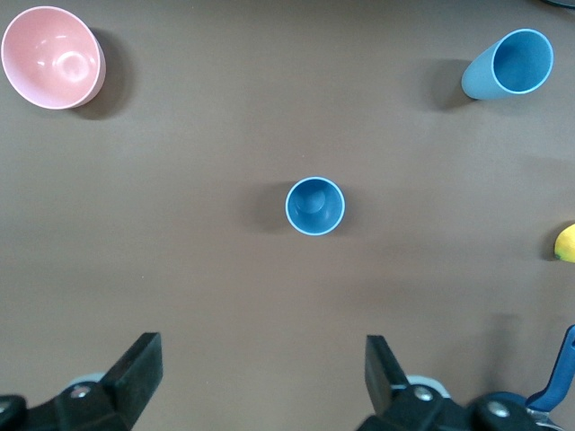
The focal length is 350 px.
(1) Does the end effector need a leftward or rightward shift to align with the blue cup at column 314, row 201?
Solution: right
(2) In the gripper's frame of reference, is the blue cup at column 314, row 201 up or down from the jaws' axis, and how much? (Unit: mm)
Solution: 38 mm up
(3) From the fingertips, how far forward (along the gripper axis) is the blue cup at column 314, row 201? (Unit: mm)
Solution: ~403 mm
